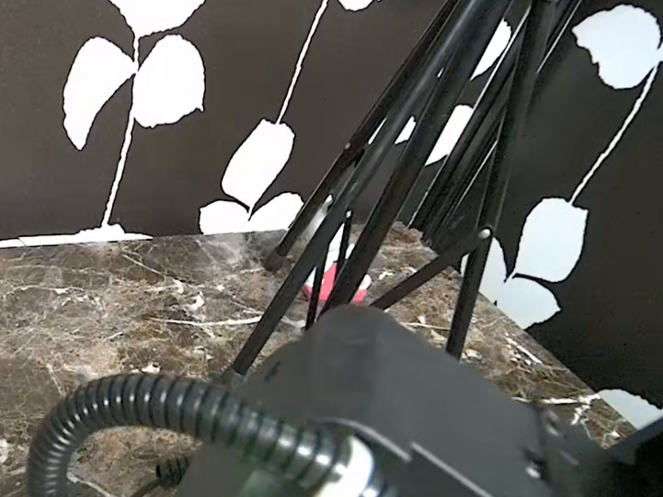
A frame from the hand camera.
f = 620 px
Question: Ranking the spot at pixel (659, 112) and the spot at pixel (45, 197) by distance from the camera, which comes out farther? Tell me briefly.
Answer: Probably the spot at pixel (659, 112).

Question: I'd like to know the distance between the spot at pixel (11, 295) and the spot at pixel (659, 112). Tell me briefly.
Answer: Roughly 65.4 cm.

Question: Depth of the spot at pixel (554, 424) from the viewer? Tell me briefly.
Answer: 15.3 cm or so.

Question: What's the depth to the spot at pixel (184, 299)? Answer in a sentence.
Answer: I'd estimate 56.7 cm.

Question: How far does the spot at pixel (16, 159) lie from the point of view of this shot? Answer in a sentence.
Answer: It's 51.7 cm away.

